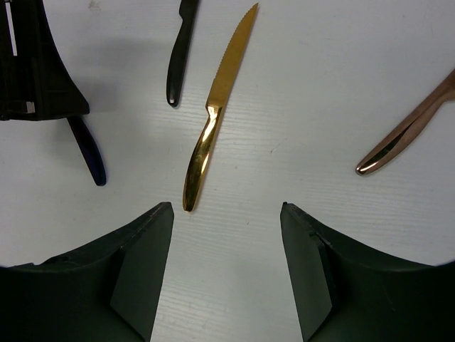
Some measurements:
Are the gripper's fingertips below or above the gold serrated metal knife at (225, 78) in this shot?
Below.
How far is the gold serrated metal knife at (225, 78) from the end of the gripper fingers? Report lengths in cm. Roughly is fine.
17 cm.
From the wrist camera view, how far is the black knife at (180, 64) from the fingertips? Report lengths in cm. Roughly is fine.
19 cm.
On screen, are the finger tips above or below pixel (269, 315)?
Above.
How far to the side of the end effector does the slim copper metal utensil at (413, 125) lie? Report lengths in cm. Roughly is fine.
Right: 16 cm.
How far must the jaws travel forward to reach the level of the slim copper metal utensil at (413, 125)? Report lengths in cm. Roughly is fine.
10 cm.
